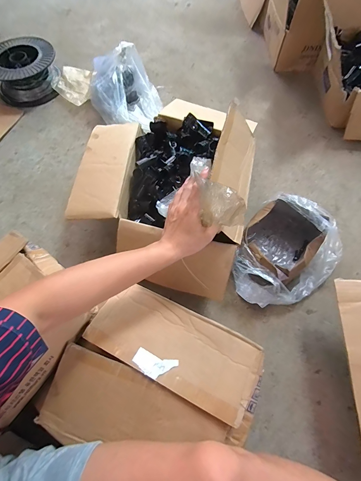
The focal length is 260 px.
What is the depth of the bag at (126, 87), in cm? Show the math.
Edges: (106, 54), (146, 132)
Actual span ≈ 27.9 cm
Span in the image = √((146 - 106)² + (132 - 54)²) = 88 px
Depth = focal length · actual span / span in the image = 260 · 27.9 / 88 = 82.4 cm
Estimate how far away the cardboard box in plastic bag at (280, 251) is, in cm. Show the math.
Edges: (287, 194), (287, 305)
Actual span ≈ 26.8 cm
Span in the image = 305 - 194 = 111 px
Depth = focal length · actual span / span in the image = 260 · 26.8 / 111 = 62.8 cm
